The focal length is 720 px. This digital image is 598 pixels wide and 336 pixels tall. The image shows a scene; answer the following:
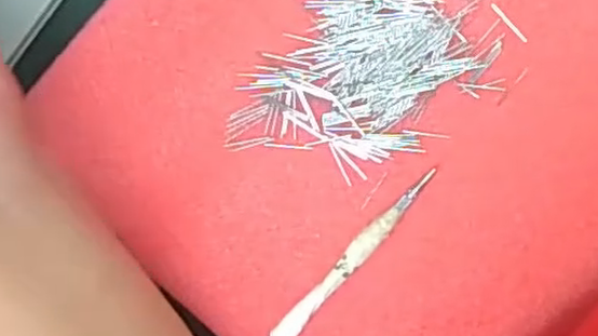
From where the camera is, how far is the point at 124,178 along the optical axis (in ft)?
1.144

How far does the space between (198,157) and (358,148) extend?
7.4 cm

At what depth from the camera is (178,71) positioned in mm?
342

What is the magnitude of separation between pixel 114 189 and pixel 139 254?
0.104 feet

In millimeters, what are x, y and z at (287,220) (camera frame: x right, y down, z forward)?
(-4, 25, 342)

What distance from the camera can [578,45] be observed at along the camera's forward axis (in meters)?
0.303

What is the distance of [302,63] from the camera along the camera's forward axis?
331 millimetres

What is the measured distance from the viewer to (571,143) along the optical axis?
0.307 metres

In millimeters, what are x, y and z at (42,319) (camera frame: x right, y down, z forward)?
(-92, 56, 289)

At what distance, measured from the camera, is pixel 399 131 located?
1.065 ft

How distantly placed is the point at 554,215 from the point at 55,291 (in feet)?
0.674

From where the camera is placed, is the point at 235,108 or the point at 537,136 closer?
the point at 537,136

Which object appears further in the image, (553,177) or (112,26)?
(112,26)

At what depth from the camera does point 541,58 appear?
30.7cm

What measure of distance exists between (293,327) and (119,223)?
3.61 inches

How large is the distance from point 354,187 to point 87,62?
0.129 meters

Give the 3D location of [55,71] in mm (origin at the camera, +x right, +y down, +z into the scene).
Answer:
(-103, -41, 348)

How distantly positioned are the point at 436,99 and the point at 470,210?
5.2 cm

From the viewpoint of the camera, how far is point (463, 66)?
12.41 inches

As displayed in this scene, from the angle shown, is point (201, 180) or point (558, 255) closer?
point (558, 255)

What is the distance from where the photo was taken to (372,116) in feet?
1.071
